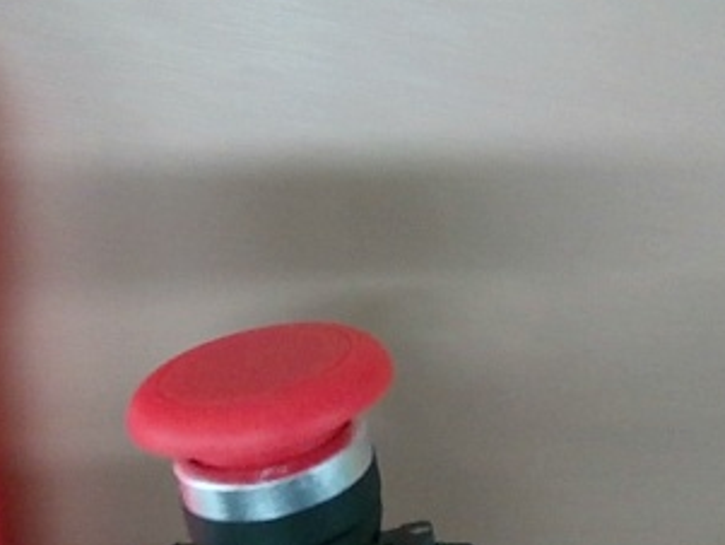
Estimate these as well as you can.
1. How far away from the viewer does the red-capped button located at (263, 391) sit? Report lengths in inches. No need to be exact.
5 inches
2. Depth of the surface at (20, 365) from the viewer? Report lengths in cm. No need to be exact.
23 centimetres
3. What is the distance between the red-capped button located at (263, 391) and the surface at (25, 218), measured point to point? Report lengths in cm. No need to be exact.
12 centimetres
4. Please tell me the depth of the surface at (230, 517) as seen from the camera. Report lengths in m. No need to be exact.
0.13 metres
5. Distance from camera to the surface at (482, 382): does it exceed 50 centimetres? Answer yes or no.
No
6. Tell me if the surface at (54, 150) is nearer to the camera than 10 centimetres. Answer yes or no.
No
